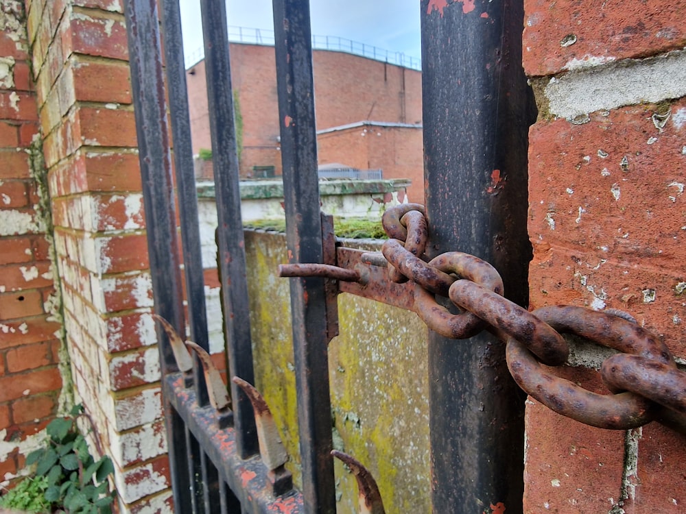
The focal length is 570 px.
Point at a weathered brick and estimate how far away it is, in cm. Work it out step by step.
Pixel: (108, 127)
Opposite edges: (80, 121), (135, 132)
Size in pixels = √((135 − 80)² + (132 − 121)²) = 56 px
True size ≈ 10.5 cm
Distance from the camera = focal length × true size / size in pixels = 570 × 10.5 / 56 = 106.9 cm
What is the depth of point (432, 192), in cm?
77.8
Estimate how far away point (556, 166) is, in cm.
75.3
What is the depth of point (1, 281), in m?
1.187
